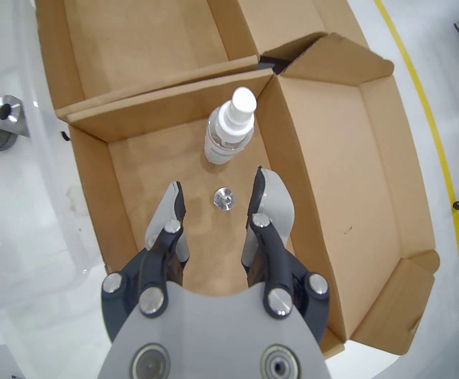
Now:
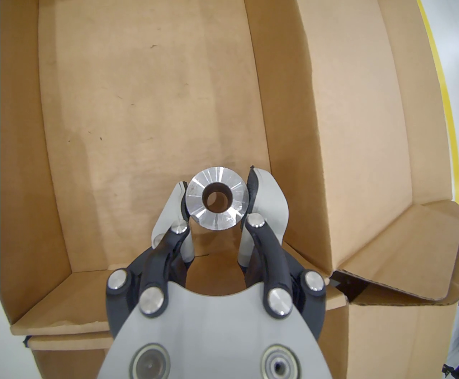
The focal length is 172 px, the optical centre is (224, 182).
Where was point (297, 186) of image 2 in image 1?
[233, 30]
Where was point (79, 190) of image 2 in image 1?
[95, 70]
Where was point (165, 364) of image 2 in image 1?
on the gripper
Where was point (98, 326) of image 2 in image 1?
[117, 94]
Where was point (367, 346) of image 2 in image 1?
[310, 124]
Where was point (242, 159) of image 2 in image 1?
[202, 40]
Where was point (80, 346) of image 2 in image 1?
[105, 109]
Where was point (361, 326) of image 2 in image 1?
[295, 100]
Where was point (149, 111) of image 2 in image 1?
[137, 19]
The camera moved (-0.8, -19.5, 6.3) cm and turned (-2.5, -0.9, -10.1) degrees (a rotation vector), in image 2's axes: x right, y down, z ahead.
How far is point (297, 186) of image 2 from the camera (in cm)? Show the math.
Match in image 1: (233, 30)
Lens distortion: too large to triangulate
Depth ≈ 13.1 cm
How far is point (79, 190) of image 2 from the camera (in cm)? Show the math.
Match in image 1: (95, 70)
Lens distortion: too large to triangulate
Depth ≈ 15.1 cm
